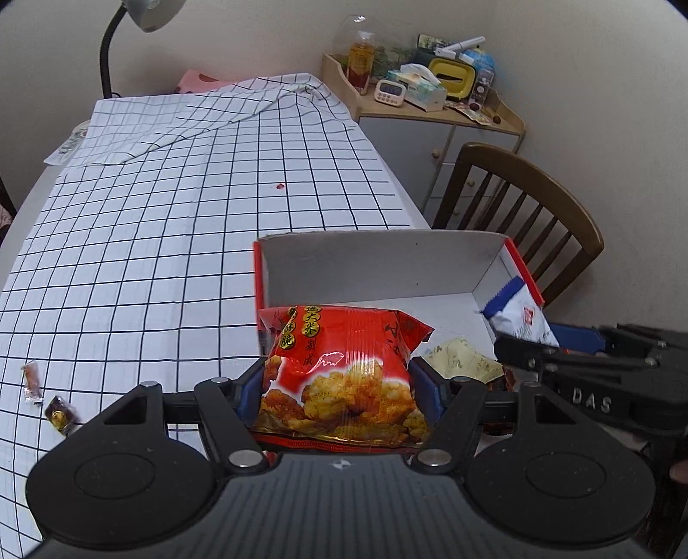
The camera's distance to the spot at x=293, y=401 comes out to 4.5 in.
Between the spot at x=476, y=372 and the spot at x=324, y=287, the more distant from the lens is the spot at x=324, y=287.
From the lens, the spot at x=472, y=266 is about 14.4 in away.
As far as I can tell, the spot at x=206, y=340 is 12.8 in from the camera.
The camera's distance to the spot at x=416, y=261 comes out to 13.5 in.
The spot at x=260, y=78 lies at roughly 28.6 in from the camera.
The segment joining the spot at x=476, y=372 and the spot at x=260, y=78 has a length of 34.0 in.
